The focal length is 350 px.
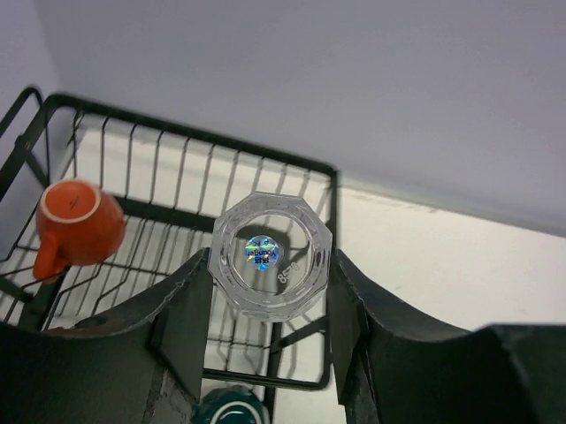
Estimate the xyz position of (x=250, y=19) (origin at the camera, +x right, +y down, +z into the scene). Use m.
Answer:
(-0.047, -0.241, 0.423)

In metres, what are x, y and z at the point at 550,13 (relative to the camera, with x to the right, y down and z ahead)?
(0.304, -0.233, 0.397)

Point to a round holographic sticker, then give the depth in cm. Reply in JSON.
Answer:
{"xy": [259, 250], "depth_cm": 15.5}

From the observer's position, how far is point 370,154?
24.66 inches

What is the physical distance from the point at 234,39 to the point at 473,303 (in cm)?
58.1

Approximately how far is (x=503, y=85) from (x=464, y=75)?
0.206 ft

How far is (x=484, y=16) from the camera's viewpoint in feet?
1.321

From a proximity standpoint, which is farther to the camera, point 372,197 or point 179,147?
point 372,197

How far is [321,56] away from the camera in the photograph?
1.514ft

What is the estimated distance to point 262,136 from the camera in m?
0.603

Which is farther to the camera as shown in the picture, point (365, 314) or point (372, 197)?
point (372, 197)

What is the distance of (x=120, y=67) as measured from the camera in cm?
49.6

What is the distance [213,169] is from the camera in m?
0.589

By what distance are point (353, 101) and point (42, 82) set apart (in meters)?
0.447

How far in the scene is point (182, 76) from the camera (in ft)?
1.649

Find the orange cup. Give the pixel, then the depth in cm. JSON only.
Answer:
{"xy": [80, 221], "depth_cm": 24.4}

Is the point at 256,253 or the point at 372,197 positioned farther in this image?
the point at 372,197

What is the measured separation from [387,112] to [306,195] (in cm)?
19.4

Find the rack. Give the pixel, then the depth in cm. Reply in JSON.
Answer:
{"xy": [221, 177], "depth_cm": 58.6}

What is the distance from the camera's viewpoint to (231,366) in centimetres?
44.6
